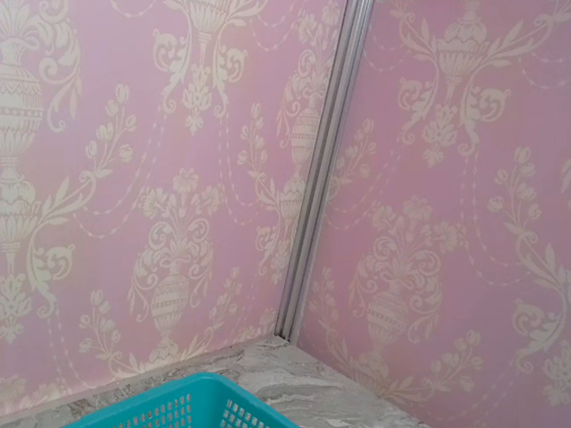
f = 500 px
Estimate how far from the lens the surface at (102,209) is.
It's roughly 69.0 cm from the lens.

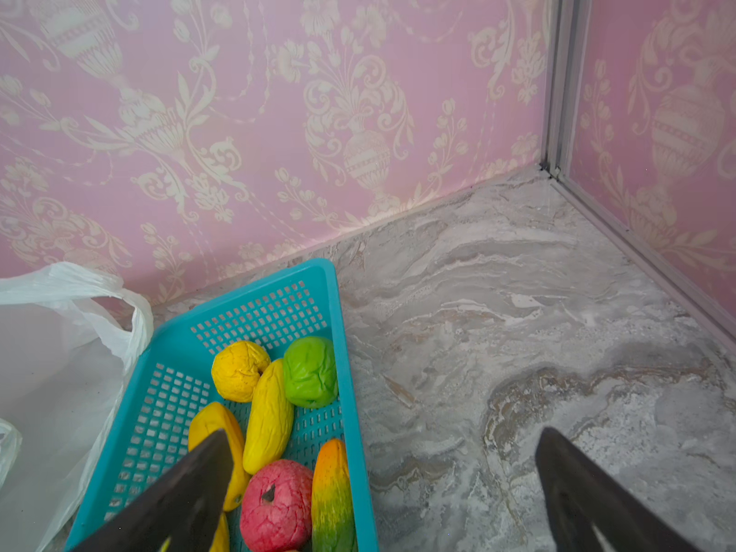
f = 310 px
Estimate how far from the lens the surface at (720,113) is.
It's roughly 28.4 cm from the lens.

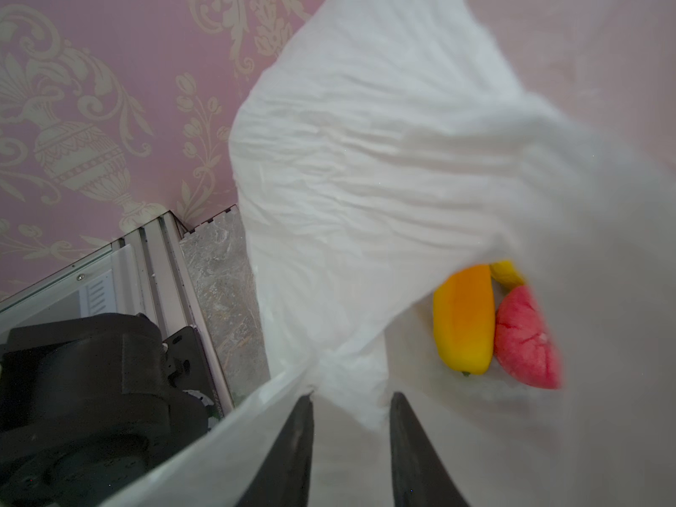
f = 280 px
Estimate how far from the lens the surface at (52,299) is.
It's roughly 39.6 cm from the lens.

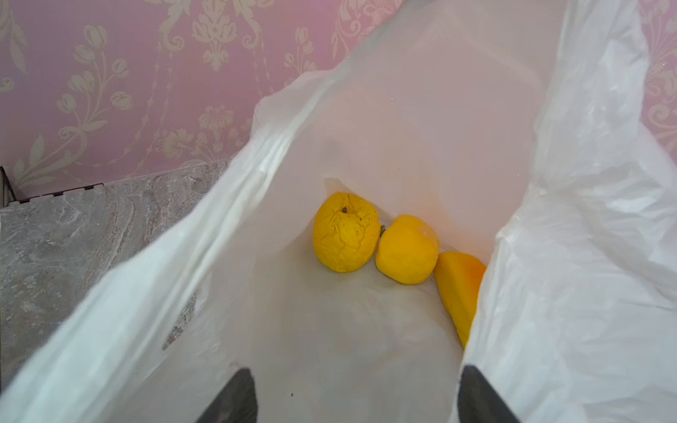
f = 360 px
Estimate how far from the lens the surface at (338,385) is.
It's roughly 30.0 cm from the lens.

